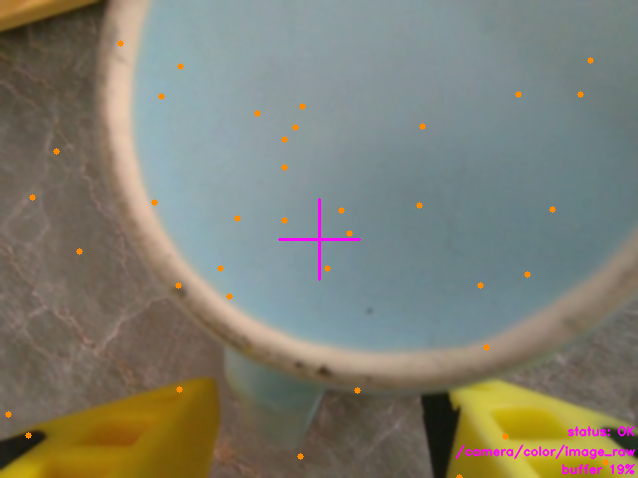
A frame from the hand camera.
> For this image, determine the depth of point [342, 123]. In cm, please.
3.9 cm
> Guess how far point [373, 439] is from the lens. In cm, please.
14.0 cm
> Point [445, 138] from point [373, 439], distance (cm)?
13.1 cm
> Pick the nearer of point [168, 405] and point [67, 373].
point [168, 405]
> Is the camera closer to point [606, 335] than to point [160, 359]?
yep
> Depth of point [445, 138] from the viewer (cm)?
3.7 cm
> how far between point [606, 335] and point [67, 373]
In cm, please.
20.5 cm
